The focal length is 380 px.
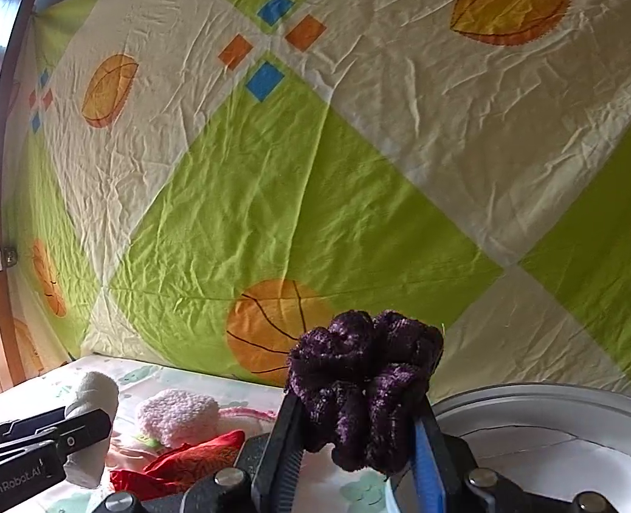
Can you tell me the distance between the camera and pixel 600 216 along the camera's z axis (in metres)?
0.296

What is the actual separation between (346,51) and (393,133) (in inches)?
4.25

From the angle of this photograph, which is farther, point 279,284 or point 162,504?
point 279,284

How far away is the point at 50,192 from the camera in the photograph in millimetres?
573

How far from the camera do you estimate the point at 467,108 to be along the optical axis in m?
0.320

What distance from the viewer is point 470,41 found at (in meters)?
0.309

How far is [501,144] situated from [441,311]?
182 mm

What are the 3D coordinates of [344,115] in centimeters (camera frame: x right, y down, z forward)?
(2.7, -14.5, 36.3)

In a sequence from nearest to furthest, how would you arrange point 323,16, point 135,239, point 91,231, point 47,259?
point 323,16 < point 135,239 < point 91,231 < point 47,259

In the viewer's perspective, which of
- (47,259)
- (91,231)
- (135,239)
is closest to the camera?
(135,239)

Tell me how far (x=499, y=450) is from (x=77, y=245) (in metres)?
0.676

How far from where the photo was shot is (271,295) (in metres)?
0.421

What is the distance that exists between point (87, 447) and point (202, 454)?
98mm

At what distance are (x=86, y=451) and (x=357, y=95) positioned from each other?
14.80 inches

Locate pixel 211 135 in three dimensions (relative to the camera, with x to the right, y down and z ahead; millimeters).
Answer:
(-126, -148, 422)

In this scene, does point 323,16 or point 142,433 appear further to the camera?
point 323,16

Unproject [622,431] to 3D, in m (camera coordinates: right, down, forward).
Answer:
(0.292, 0.157, 0.236)

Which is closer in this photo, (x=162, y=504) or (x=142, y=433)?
(x=162, y=504)

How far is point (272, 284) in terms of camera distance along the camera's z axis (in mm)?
415

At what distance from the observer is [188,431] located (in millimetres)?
281

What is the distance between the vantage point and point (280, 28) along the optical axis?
14.87 inches

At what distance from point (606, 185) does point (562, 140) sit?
2.53 inches

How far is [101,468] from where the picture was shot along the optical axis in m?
0.169
